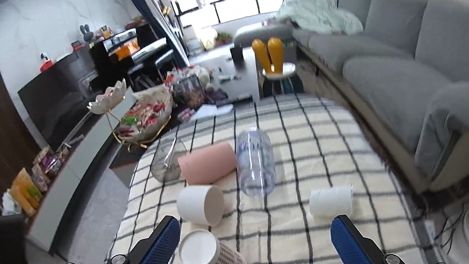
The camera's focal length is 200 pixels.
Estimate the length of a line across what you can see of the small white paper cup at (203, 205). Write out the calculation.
Physical size ≈ 8.3 cm
Edge pixels: (176, 205), (224, 205)
Size in the image = 224 − 176 = 48 px
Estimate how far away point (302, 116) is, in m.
0.498
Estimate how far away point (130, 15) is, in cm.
235.7
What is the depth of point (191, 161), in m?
0.368
